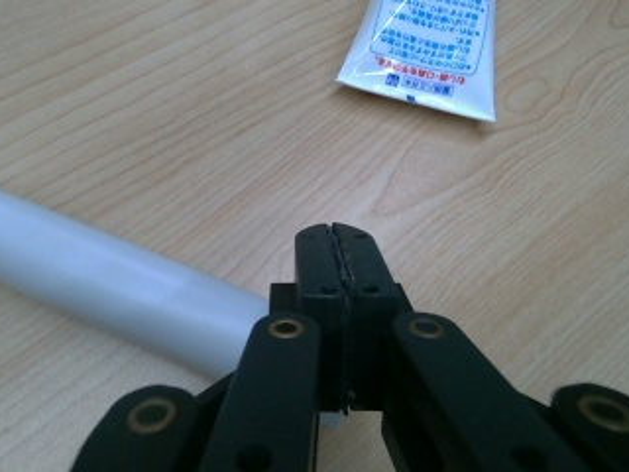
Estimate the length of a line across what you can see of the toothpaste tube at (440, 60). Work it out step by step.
Physical size ≈ 5.5 cm
Opposite edges: (346, 60), (492, 60)
Apparent size = 492 - 346 = 146 px
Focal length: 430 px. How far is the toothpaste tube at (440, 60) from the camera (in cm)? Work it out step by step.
Distance = focal length · physical size / apparent size = 430 · 5.5 / 146 = 16.2 cm
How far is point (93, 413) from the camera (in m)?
0.120
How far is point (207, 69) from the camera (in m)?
0.172
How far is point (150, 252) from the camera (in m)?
0.131
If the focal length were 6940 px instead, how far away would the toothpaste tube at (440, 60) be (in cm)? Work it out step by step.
Distance = focal length · physical size / apparent size = 6940 · 5.5 / 146 = 261.4 cm
